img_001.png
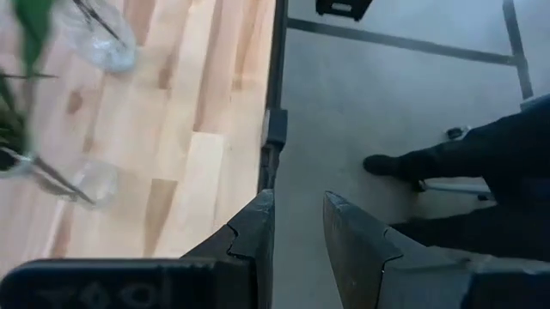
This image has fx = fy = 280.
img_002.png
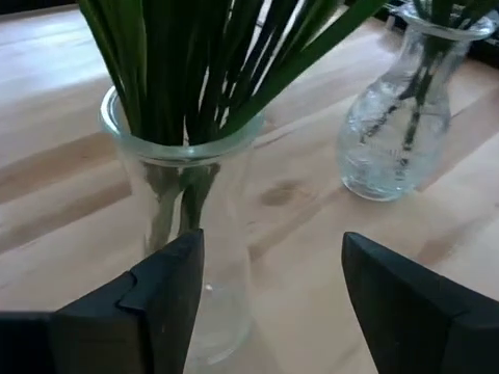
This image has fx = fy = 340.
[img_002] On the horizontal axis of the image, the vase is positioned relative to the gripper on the right.
